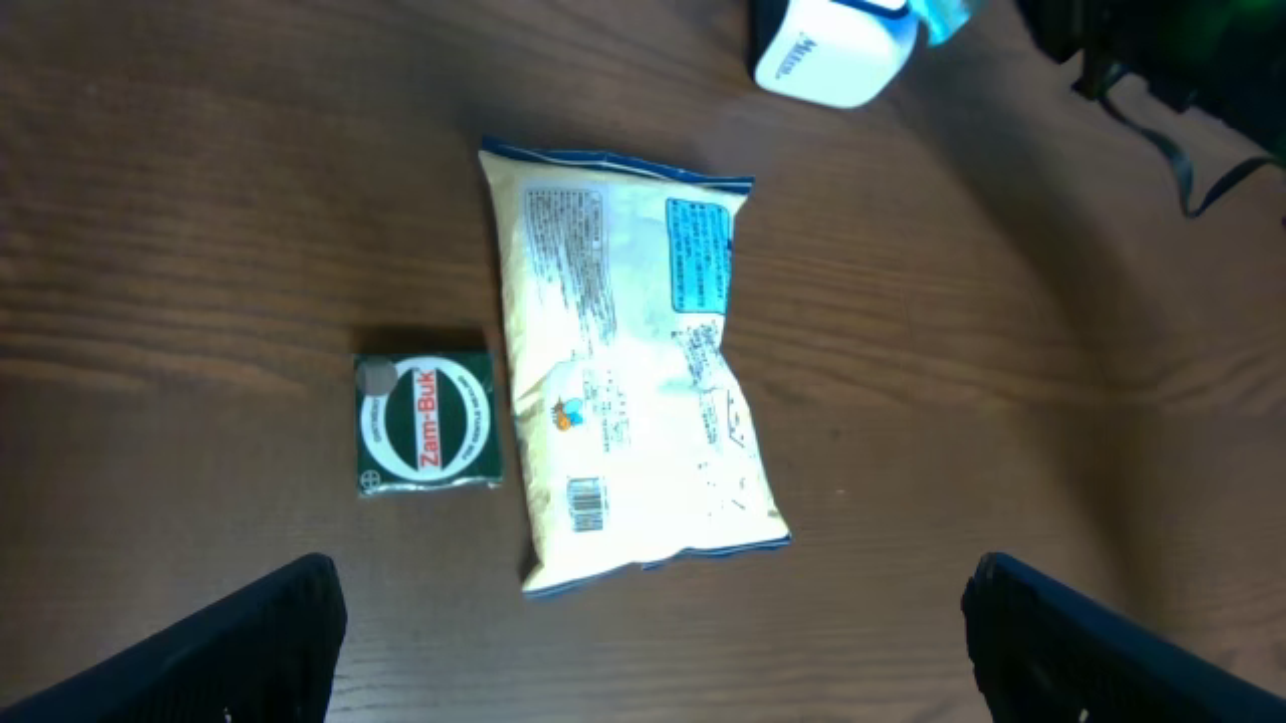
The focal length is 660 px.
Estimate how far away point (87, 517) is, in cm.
26.5
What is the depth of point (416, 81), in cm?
34.2
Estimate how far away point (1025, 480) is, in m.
0.442
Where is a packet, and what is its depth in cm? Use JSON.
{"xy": [650, 491], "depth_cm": 30.2}
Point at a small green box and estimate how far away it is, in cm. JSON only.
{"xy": [426, 392], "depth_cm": 29.5}
